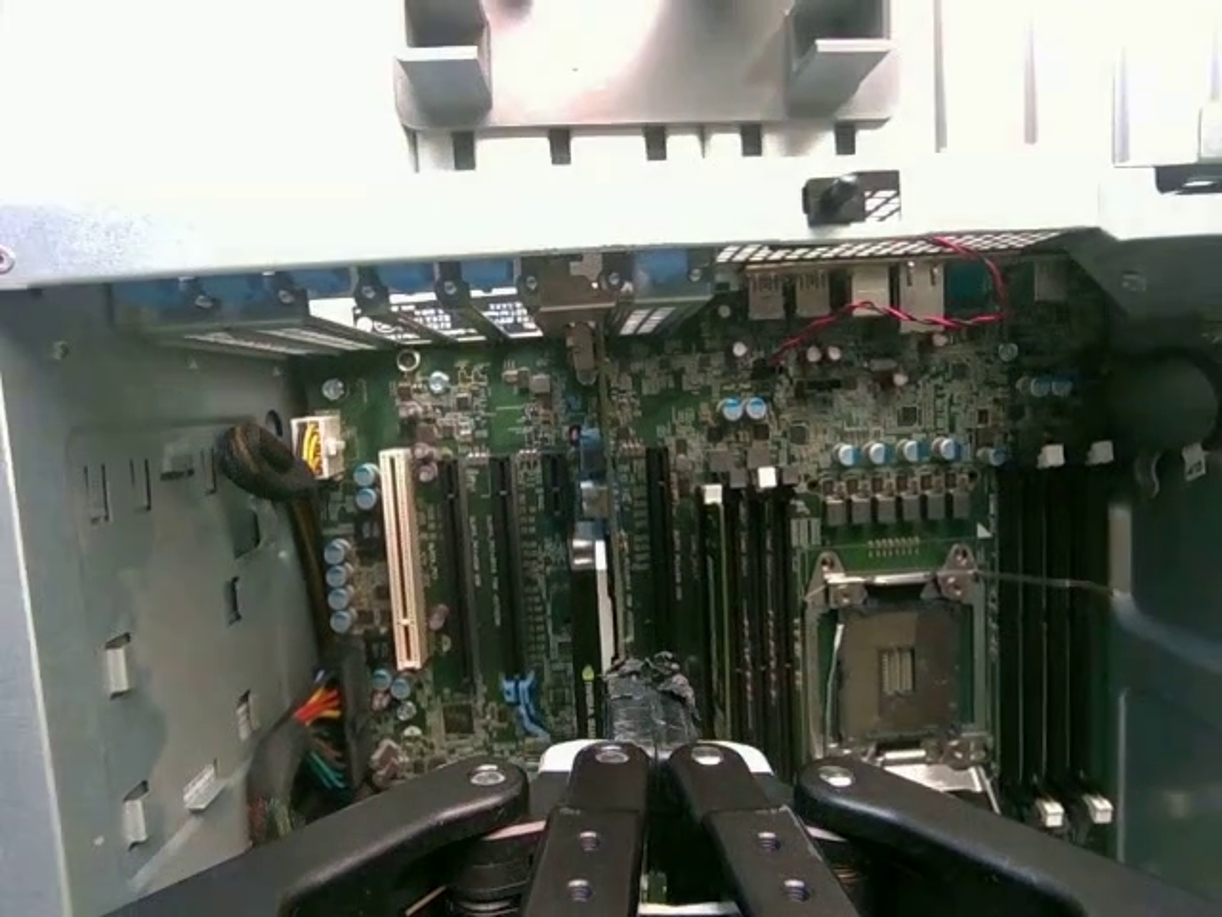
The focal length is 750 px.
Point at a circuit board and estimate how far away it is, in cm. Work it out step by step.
Pixel: (673, 497)
Edges: (335, 554), (996, 510)
Size in pixels = √((996 - 335)² + (554 - 510)²) = 662 px
Actual size ≈ 26.8 cm
Depth = focal length · actual size / size in pixels = 750 · 26.8 / 662 = 30.4 cm
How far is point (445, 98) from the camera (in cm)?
29.5
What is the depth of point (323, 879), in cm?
7.8
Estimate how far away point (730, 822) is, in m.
0.091
